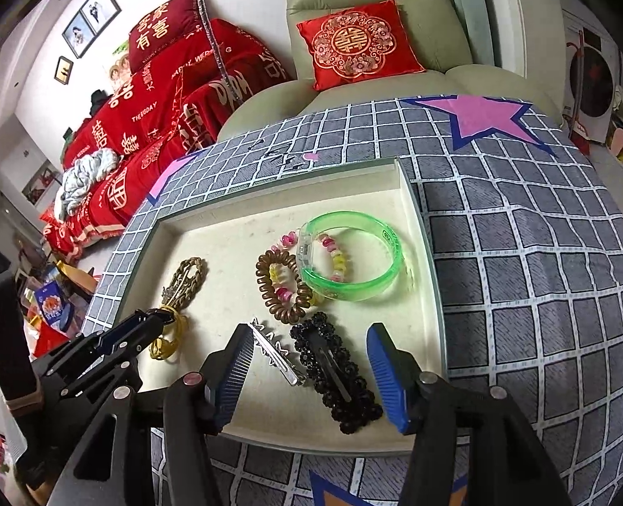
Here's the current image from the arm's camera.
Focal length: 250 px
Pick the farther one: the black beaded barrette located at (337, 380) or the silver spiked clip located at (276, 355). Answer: The silver spiked clip
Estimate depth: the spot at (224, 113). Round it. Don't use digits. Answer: Seventy-eight centimetres
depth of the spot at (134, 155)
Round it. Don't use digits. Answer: One hundred thirty-eight centimetres
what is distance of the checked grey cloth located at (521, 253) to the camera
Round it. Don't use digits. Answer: Fifteen centimetres
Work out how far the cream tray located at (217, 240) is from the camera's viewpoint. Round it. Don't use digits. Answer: Twenty-six centimetres
